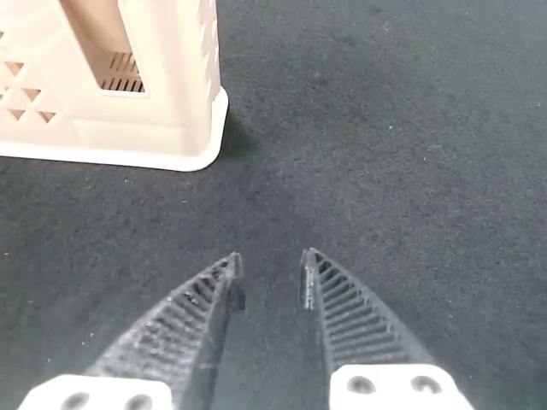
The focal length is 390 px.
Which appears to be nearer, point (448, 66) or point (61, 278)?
point (61, 278)

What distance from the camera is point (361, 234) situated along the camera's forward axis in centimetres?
20.4

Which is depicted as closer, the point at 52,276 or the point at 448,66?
the point at 52,276

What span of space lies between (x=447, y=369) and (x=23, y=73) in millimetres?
236

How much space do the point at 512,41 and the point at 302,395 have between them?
0.271 meters

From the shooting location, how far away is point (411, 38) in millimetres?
270

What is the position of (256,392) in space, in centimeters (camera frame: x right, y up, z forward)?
(-0.5, -8.4, 17.0)

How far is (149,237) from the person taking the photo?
20.1 centimetres

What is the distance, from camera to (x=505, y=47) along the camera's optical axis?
270mm

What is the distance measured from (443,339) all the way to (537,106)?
166 mm

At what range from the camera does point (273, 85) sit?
9.80 inches

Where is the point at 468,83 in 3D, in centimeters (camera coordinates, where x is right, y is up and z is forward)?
(13.0, 7.5, 25.3)

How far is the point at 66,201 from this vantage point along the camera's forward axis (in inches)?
8.22

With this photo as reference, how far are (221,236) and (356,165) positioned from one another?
0.286 ft

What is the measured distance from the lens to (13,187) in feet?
0.690

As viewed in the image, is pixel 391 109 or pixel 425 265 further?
pixel 391 109

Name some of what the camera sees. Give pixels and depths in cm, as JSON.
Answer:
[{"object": "basket", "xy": [179, 115], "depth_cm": 19.9}, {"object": "black worktop", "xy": [385, 128], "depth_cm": 23.5}]

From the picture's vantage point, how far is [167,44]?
0.527ft
